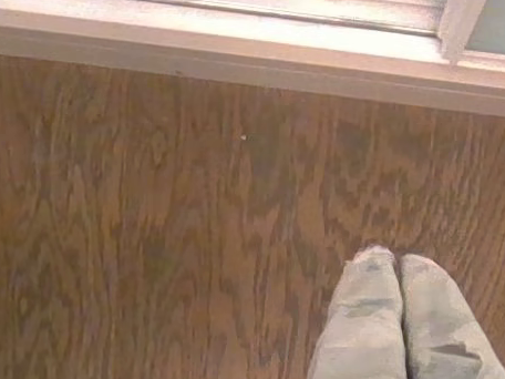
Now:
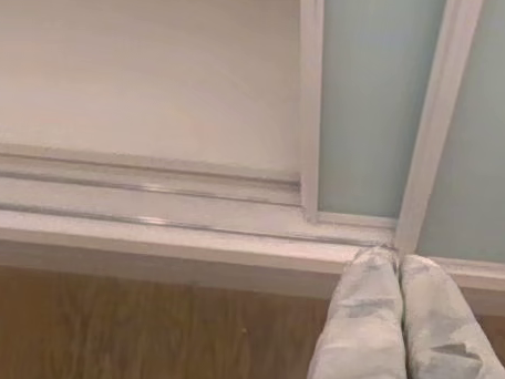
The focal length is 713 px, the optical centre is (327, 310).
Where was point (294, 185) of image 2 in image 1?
out of view
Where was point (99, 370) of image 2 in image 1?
[69, 187]
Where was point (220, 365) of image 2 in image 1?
[216, 182]
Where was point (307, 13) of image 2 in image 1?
out of view
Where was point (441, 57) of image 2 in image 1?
out of view
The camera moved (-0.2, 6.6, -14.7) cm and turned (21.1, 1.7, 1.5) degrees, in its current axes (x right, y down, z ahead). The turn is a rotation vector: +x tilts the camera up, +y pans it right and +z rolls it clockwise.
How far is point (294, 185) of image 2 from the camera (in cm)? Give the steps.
In image 1: out of view, so can't triangulate
Depth ≈ 80.8 cm
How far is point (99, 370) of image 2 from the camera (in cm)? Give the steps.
In image 1: (69, 187)
Lens distortion: small
Without the rotation = (69, 187) rotated by (-21.1, -1.7, -1.5) degrees = (43, 460)
Parallax in y = 460 - 370 = 90 px
Pixels from centre = 460 - 310 = 150 px
Depth = (focal length · move down - pixels from centre · move ahead) / parallax = (713 · 6.6 - 150 · (-14.7)) / 90 = (4705.8 - (-2205)) / 90 = 6910.8 / 90 = 76.8 cm
